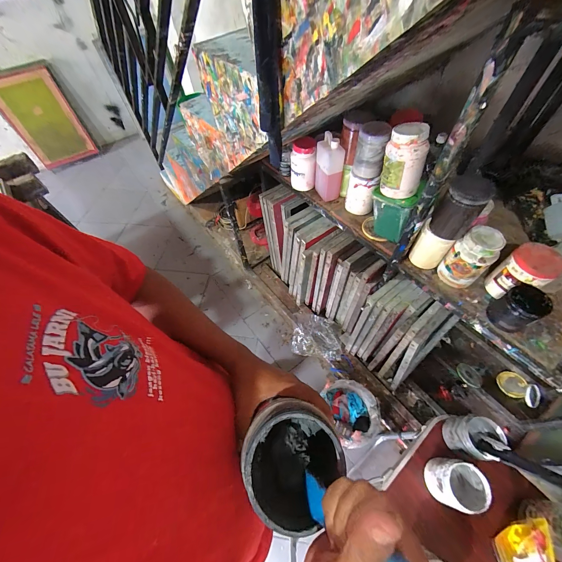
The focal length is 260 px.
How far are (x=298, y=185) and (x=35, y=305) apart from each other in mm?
934

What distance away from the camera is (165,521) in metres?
0.195

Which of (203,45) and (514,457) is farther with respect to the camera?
(203,45)

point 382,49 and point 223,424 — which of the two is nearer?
point 223,424

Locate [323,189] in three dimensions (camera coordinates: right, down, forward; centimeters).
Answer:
(16.0, -34.8, 99.3)

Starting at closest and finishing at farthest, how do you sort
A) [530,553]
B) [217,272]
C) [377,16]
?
[377,16], [530,553], [217,272]

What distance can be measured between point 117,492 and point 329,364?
1277 mm

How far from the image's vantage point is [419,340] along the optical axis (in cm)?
85.1

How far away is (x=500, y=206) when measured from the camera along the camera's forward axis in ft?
3.092

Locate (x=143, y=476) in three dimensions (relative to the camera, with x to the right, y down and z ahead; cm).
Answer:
(-10.1, 14.3, 19.2)

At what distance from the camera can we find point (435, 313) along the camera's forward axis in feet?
2.846

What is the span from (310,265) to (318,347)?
0.459 meters

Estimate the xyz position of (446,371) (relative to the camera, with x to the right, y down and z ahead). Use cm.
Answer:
(80.7, 44.0, 127.9)

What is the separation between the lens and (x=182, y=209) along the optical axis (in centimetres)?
202.6

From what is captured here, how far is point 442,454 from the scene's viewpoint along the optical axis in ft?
1.967

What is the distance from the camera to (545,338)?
0.660m

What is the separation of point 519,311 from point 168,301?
766 millimetres

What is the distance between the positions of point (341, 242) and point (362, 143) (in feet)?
1.184

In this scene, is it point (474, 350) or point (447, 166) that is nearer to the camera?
point (447, 166)

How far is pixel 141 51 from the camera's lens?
114.3 cm

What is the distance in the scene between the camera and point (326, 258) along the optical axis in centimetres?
101.3

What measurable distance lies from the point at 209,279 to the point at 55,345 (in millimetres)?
1596

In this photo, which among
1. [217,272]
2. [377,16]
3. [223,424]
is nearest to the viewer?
[223,424]
